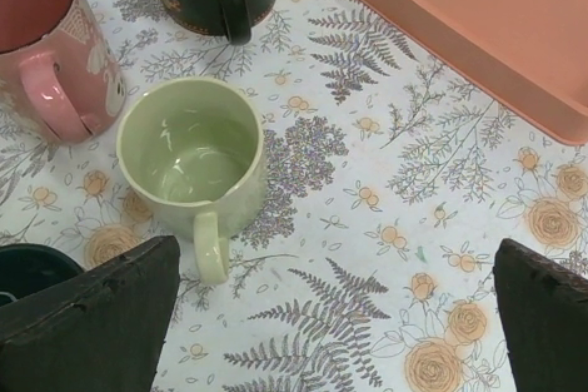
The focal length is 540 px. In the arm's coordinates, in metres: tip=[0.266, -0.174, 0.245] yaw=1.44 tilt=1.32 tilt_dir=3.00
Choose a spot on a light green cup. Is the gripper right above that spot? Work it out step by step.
Light green cup: pixel (188, 153)
Going straight down, the gripper lands at: (313, 360)
Gap right in the image ~ -0.098 m
Gap up in the image ~ 0.144 m
Image right, in the arm's axes = (cos(yaw), sin(yaw)) = (cos(1.44), sin(1.44)) = (0.130, 0.991)
Image up, in the arm's axes = (-sin(yaw), cos(yaw)) = (-0.991, 0.130)
Move = gap right * image right + gap up * image up = -0.098 * (0.130, 0.991) + 0.144 * (-0.991, 0.130) = (-0.155, -0.078) m
Goal = tip + move = (0.266, -0.174) + (-0.155, -0.078) = (0.111, -0.252) m
Length of the move = sqrt((-0.155)**2 + (-0.078)**2) = 0.174 m
Lined up (within 0.02 m)? 0.174 >= 0.02, so no
